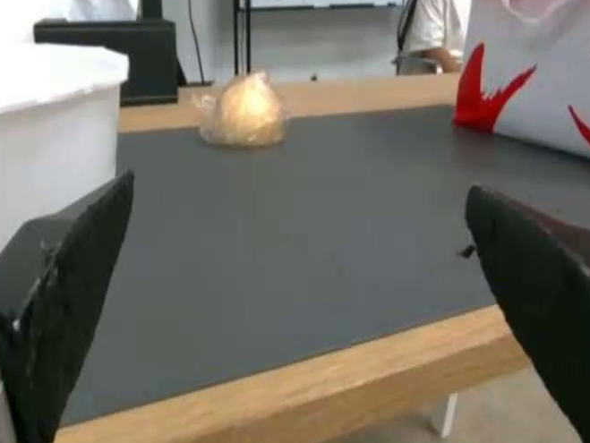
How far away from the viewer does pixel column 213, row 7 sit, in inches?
That's 112.0 in.
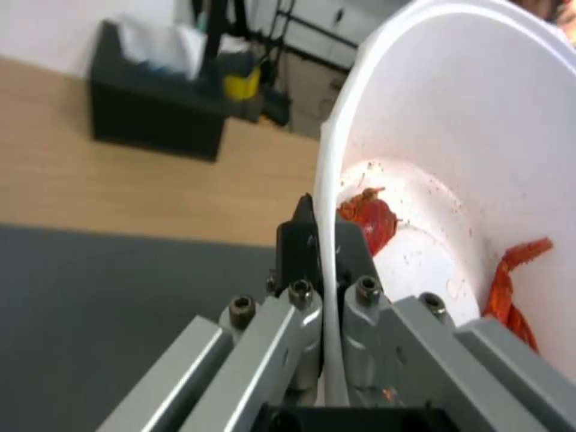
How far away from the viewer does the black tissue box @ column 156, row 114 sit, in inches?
That's 17.9 in.
